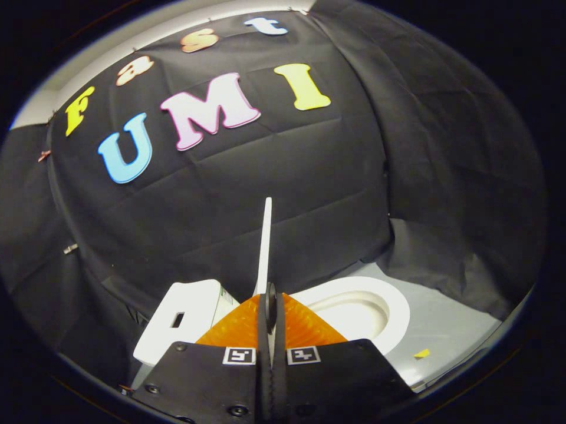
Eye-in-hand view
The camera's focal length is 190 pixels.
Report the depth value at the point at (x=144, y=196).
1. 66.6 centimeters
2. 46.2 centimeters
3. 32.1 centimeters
1
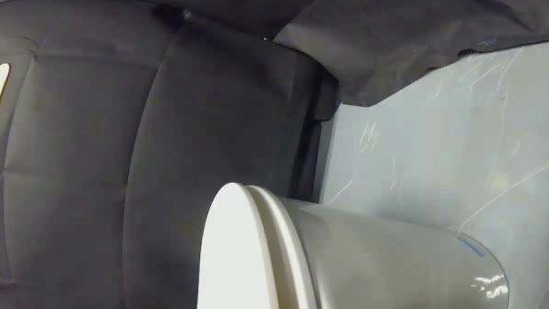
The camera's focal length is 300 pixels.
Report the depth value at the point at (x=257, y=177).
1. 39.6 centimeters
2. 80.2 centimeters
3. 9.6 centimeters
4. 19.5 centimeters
2
